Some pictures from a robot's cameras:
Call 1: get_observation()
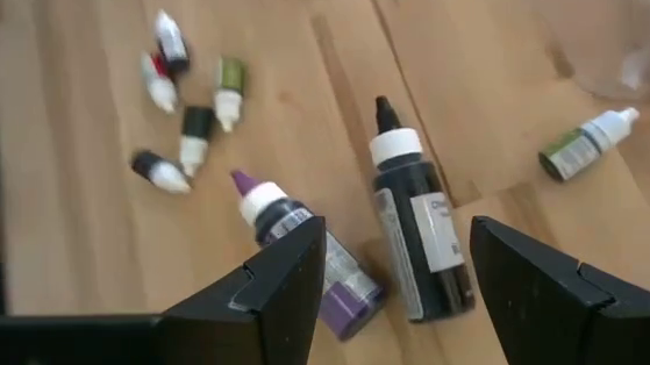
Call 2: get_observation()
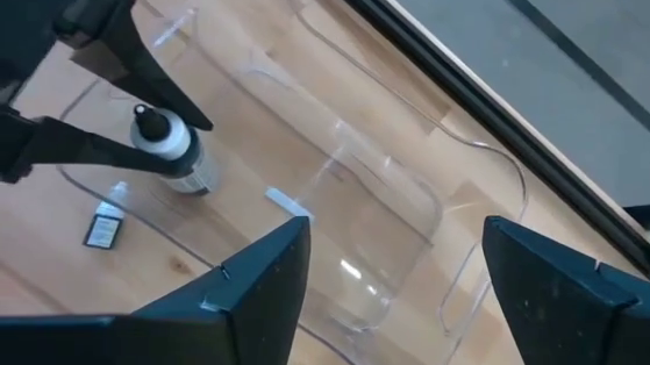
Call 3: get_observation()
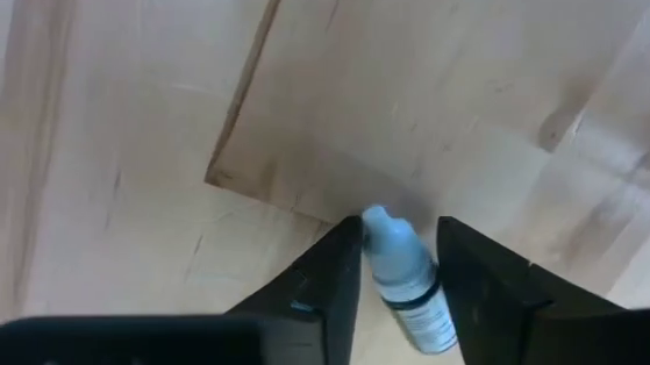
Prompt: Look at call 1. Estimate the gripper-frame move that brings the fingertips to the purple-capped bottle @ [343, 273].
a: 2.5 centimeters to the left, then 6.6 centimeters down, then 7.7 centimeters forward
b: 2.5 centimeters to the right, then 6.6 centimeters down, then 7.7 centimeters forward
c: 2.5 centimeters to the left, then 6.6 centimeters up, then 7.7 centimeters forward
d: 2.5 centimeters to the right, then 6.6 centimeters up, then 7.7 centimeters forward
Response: a

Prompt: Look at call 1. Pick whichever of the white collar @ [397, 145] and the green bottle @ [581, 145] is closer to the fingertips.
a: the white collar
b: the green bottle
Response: a

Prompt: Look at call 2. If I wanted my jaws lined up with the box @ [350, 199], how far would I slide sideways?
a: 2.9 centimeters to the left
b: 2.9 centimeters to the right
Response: a

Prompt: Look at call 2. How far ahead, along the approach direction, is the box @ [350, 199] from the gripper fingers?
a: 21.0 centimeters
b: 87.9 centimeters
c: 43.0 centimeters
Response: a

